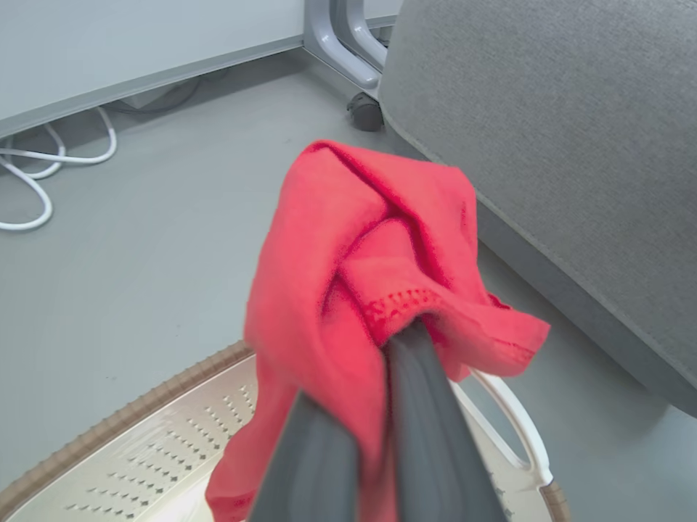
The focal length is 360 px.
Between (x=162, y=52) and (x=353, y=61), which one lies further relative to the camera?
(x=353, y=61)

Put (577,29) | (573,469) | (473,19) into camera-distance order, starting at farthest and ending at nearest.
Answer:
(573,469) → (473,19) → (577,29)

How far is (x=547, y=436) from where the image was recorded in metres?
0.359

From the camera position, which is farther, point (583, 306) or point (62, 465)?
point (583, 306)

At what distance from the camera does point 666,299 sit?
26.5 centimetres

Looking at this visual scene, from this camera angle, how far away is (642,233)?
0.838ft

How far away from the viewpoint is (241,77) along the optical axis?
62.9 centimetres

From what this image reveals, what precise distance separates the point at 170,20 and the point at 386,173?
1.617 ft

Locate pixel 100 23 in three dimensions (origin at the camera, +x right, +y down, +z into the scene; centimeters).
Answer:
(-27.9, -26.8, 40.4)

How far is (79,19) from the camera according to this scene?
1.275 ft

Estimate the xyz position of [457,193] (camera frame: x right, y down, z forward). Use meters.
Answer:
(0.043, -0.027, 0.134)

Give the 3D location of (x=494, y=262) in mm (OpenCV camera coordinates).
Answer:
(202, 1, 471)

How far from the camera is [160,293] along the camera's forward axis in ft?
1.358

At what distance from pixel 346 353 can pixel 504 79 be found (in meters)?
0.308

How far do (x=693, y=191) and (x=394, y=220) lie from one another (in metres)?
0.253

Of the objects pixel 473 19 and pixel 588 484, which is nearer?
pixel 473 19

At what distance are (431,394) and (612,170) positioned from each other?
28.6 centimetres

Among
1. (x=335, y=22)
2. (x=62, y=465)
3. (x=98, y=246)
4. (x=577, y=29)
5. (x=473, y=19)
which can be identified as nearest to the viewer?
(x=62, y=465)

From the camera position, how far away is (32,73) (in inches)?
15.63

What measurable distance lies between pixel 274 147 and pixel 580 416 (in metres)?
0.540

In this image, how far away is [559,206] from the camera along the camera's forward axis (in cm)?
30.2

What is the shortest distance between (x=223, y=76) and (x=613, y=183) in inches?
24.40

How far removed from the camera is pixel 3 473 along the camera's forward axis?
317mm
